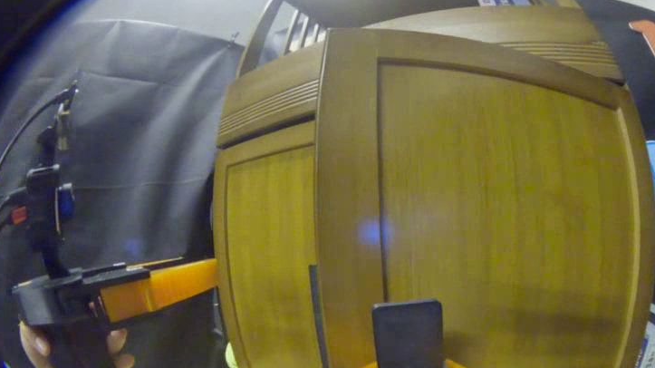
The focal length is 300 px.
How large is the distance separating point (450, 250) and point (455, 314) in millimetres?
37

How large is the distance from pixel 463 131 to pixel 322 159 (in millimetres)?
70

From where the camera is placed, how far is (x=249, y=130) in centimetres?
31.9

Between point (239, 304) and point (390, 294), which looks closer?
point (390, 294)

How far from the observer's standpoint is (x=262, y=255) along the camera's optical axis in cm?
29.6

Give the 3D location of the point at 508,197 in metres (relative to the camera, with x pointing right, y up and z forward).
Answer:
(0.085, -0.004, 0.119)

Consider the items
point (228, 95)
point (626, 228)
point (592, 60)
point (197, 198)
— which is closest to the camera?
point (626, 228)

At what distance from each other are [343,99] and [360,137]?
25 mm

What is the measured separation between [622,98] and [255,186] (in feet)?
1.103

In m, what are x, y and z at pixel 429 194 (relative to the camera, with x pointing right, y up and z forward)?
(0.047, -0.005, 0.129)

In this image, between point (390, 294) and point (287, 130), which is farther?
point (287, 130)

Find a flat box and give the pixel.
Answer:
(649, 364)

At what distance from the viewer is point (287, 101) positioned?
0.943 feet

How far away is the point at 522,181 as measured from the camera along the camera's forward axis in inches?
4.66

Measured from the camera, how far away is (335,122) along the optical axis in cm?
14.0

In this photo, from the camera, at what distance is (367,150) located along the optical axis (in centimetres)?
13.7

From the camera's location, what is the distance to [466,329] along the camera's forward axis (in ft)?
0.369

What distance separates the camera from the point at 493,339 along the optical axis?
0.350ft
